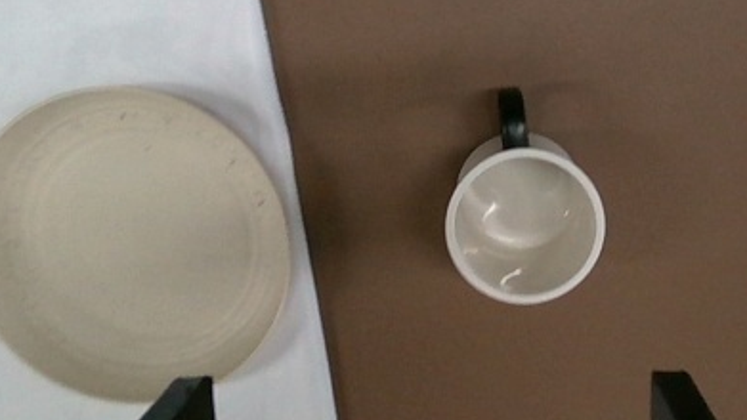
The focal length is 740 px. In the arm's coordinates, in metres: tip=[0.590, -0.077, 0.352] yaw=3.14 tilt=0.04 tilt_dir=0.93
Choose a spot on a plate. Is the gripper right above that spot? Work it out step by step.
Plate: pixel (127, 249)
Spot straight below the gripper: (472, 128)
Gap right in the picture ≈ -0.246 m
Gap up in the picture ≈ -0.082 m
Picture right, in the arm's axes = (cos(yaw), sin(yaw)) = (cos(3.14), sin(3.14)) = (-1.000, 0.002)
Picture up, in the arm's axes = (-sin(yaw), cos(yaw)) = (-0.002, -1.000)
Move = gap right * picture right + gap up * picture up = -0.246 * (-1.000, 0.002) + (-0.082) * (-0.002, -1.000) = (0.246, 0.082) m
Goal = tip + move = (0.590, -0.077) + (0.246, 0.082) = (0.836, 0.005) m
Distance to move = sqrt(0.246^2 + 0.082^2) = 0.259 m
Lined up (within 0.02 m)? 0.259 >= 0.02, so no
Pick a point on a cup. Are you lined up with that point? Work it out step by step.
Cup: pixel (526, 214)
Spot straight below the gripper: (472, 128)
Gap right in the picture ≈ 0.037 m
Gap up in the picture ≈ -0.062 m
Picture right, in the arm's axes = (cos(yaw), sin(yaw)) = (cos(3.14), sin(3.14)) = (-1.000, 0.002)
Picture up, in the arm's axes = (-sin(yaw), cos(yaw)) = (-0.002, -1.000)
Move = gap right * picture right + gap up * picture up = 0.037 * (-1.000, 0.002) + (-0.062) * (-0.002, -1.000) = (-0.037, 0.062) m
Goal = tip + move = (0.590, -0.077) + (-0.037, 0.062) = (0.553, -0.015) m
Distance to move = sqrt((-0.037)^2 + 0.062^2) = 0.072 m
Lined up (within 0.02 m)? 0.072 >= 0.02, so no
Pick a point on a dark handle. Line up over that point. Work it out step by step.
Dark handle: pixel (512, 128)
Spot straight below the gripper: (472, 128)
Gap right in the picture ≈ 0.027 m
Gap up in the picture ≈ 0.007 m
Picture right, in the arm's axes = (cos(yaw), sin(yaw)) = (cos(3.14), sin(3.14)) = (-1.000, 0.002)
Picture up, in the arm's axes = (-sin(yaw), cos(yaw)) = (-0.002, -1.000)
Move = gap right * picture right + gap up * picture up = 0.027 * (-1.000, 0.002) + 0.007 * (-0.002, -1.000) = (-0.027, -0.007) m
Goal = tip + move = (0.590, -0.077) + (-0.027, -0.007) = (0.563, -0.084) m
Distance to move = sqrt((-0.027)^2 + (-0.007)^2) = 0.028 m
Lined up to begin with (within 0.02 m)? 0.028 >= 0.02, so no
